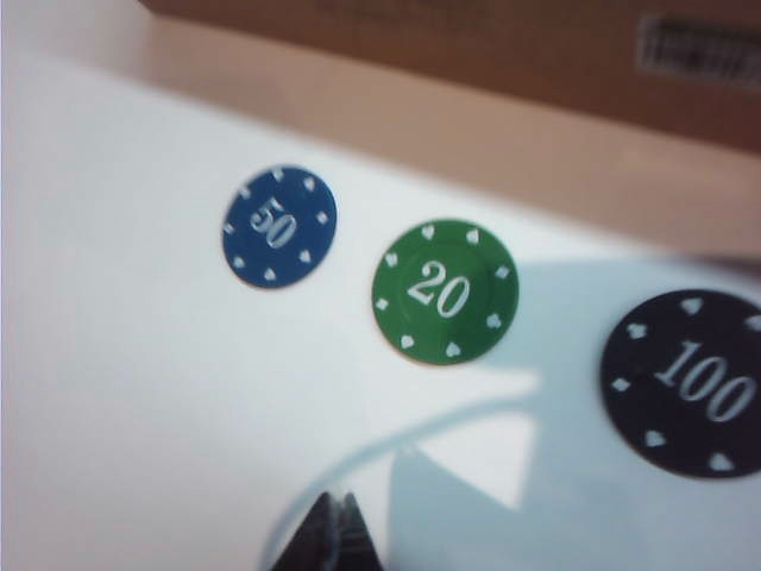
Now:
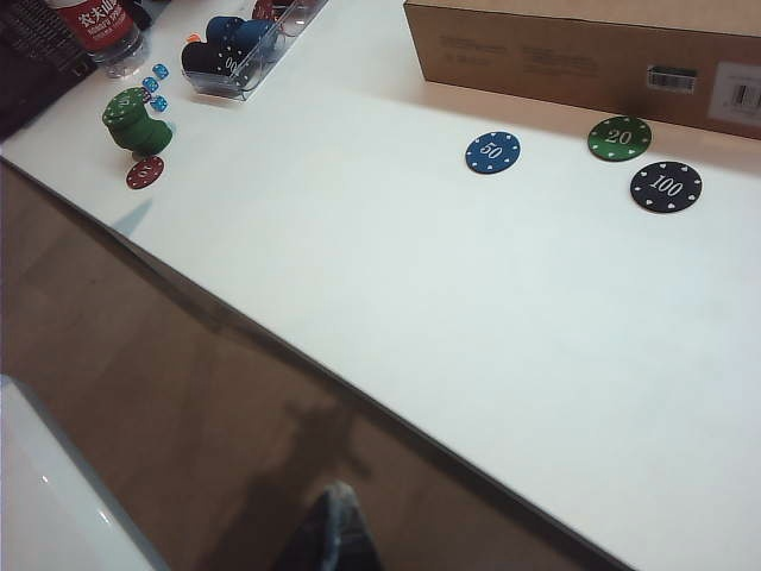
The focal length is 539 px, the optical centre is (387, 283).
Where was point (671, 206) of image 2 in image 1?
[720, 463]
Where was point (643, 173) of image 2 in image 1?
[637, 326]
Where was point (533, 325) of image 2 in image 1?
out of view
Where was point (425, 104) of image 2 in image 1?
[150, 78]
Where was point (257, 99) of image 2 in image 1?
out of view
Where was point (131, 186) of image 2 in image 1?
out of view
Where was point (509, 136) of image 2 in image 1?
[312, 182]
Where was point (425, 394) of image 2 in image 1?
out of view
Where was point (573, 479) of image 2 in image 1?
out of view
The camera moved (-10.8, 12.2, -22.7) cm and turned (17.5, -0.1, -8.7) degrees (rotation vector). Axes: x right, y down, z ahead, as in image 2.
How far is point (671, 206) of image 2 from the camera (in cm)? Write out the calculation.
In image 1: (720, 463)
Lens distortion: small
With the camera's turn undone = (720, 463) rotated by (-17.5, 0.1, 8.7) degrees = (734, 737)
Parallax in y = 737 − 206 = 531 px
Pixels from centre = 737 − 283 = 454 px
Depth = (focal length × move down − pixels from centre × move ahead) / parallax = (539 × 12.2 − 454 × (-22.7)) / 531 = (6575.8 − (-10305.8)) / 531 = 16881.6 / 531 = 31.8 cm
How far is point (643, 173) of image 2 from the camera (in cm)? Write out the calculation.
In image 1: (637, 326)
Lens distortion: small
With the camera's turn undone = (637, 326) rotated by (-17.5, 0.1, 8.7) degrees = (637, 543)
Parallax in y = 543 − 173 = 370 px
Pixels from centre = 543 − 283 = 260 px
Depth = (focal length × move down − pixels from centre × move ahead) / parallax = (539 × 12.2 − 260 × (-22.7)) / 370 = (6575.8 − (-5902)) / 370 = 12477.8 / 370 = 33.7 cm
